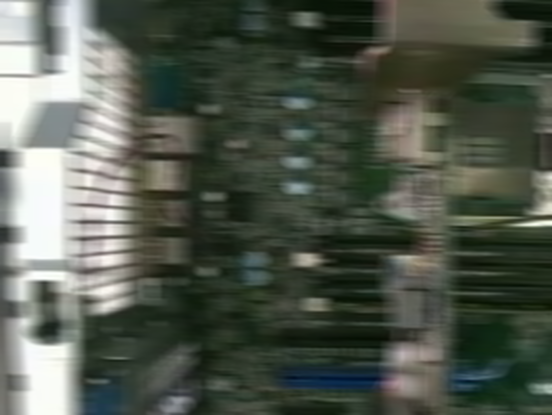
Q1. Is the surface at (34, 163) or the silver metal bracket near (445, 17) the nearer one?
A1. silver metal bracket near (445, 17)

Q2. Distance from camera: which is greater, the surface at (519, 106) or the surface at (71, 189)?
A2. surface at (519, 106)

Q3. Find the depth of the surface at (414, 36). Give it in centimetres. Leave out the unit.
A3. 11.5

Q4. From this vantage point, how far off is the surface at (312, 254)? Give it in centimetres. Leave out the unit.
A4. 35.0

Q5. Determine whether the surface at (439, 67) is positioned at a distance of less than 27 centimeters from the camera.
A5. yep

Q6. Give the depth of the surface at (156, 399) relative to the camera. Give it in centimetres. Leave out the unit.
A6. 29.8

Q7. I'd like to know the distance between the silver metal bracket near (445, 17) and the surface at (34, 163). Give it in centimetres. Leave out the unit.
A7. 15.1

